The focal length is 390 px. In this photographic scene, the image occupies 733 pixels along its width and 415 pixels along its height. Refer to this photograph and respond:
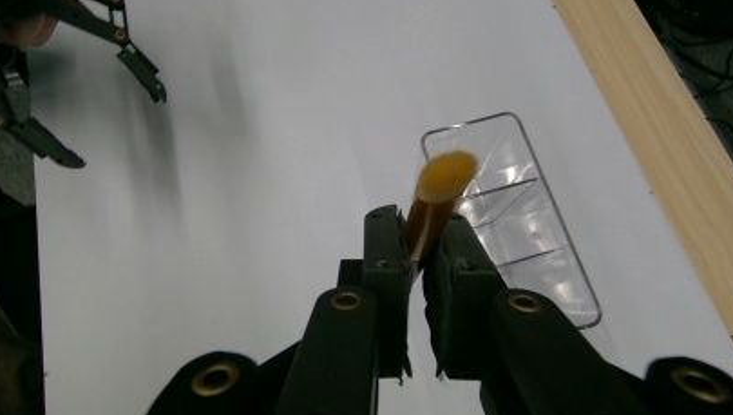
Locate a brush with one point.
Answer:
(438, 194)

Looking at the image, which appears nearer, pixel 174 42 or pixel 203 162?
pixel 203 162

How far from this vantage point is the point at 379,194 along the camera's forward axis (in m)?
0.330

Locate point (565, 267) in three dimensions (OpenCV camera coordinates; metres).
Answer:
(0.124, 0.037, 0.241)

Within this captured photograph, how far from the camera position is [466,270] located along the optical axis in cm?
7.4

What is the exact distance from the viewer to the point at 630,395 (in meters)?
0.049

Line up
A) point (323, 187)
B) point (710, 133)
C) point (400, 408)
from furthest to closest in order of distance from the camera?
1. point (710, 133)
2. point (323, 187)
3. point (400, 408)

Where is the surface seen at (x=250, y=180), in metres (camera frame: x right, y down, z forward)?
(-0.099, -0.023, 0.339)

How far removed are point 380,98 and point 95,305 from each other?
0.957 ft

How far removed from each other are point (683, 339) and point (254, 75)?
1.372 ft

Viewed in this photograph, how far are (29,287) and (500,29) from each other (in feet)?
1.757

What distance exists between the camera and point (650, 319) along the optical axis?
295mm

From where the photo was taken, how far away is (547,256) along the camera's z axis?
0.841ft

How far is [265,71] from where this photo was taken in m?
0.371

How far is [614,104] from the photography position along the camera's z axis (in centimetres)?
37.3

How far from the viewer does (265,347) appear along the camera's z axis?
0.976ft

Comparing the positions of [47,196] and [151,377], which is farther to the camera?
[47,196]

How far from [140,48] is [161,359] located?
290 millimetres
